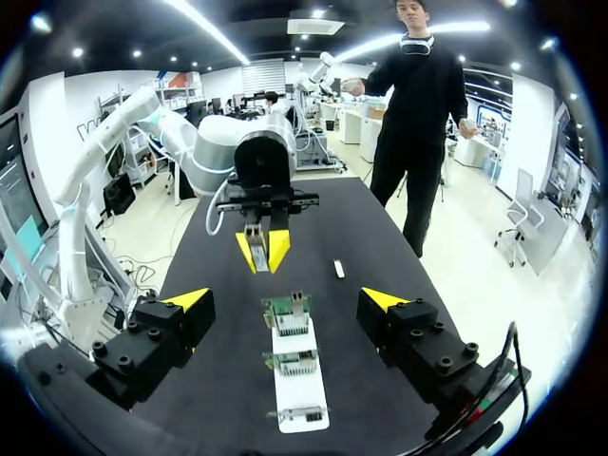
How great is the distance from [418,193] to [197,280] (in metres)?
1.128

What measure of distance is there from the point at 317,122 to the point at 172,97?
167.72 inches

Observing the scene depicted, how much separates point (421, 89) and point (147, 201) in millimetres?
3411

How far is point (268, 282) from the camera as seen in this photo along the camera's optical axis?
44.3 cm

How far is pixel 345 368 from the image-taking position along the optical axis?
274 mm

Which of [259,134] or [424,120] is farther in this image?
[424,120]

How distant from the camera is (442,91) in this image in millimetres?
601

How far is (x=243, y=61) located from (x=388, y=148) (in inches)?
247.69

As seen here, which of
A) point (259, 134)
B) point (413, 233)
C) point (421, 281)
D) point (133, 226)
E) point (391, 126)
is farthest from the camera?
point (133, 226)

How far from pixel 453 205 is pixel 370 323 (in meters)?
2.747

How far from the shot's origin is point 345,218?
0.610m

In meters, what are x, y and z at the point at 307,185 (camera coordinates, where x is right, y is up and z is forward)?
(0.059, 0.145, 0.794)

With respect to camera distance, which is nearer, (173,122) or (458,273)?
(173,122)

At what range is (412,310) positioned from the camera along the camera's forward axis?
0.069 m

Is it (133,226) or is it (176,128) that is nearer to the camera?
(176,128)

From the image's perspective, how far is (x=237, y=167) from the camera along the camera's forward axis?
0.793ft

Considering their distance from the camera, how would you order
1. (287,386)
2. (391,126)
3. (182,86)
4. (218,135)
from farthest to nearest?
(182,86) > (391,126) > (218,135) > (287,386)

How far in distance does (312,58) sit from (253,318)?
22.611ft

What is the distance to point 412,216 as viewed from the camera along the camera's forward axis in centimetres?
106.6

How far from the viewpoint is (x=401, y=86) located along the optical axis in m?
0.731

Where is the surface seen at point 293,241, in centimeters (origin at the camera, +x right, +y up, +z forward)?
(0.1, -5.4, 54.6)

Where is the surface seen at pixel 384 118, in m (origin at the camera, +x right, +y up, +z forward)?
(0.516, 0.584, 0.938)

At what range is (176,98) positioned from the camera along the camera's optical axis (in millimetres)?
4155
